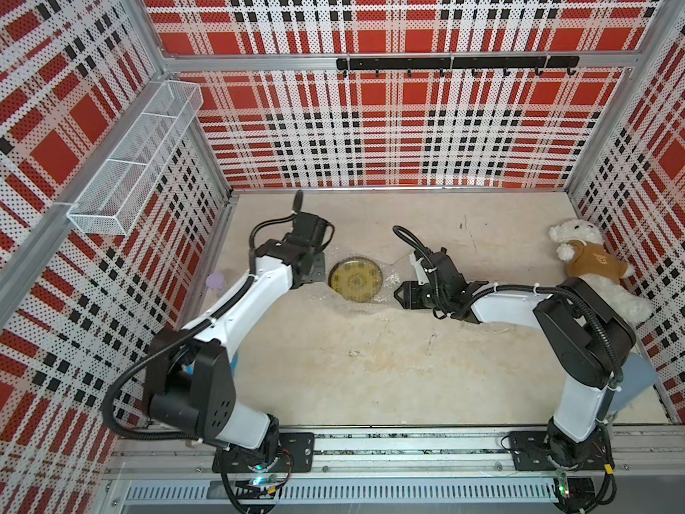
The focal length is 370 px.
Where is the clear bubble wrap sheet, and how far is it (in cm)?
(361, 342), 90.3 cm
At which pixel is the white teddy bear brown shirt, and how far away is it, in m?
(580, 244), 0.978 m
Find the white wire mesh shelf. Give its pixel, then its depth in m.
(149, 140), 0.815 m
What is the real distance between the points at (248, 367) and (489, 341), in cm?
58.6
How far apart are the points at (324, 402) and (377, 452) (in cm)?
15.4
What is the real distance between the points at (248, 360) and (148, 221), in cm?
41.0
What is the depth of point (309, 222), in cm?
68.4
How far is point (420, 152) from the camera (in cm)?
118.5
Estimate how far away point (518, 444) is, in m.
0.750
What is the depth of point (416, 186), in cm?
131.2
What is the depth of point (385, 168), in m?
1.245
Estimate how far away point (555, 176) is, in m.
1.231
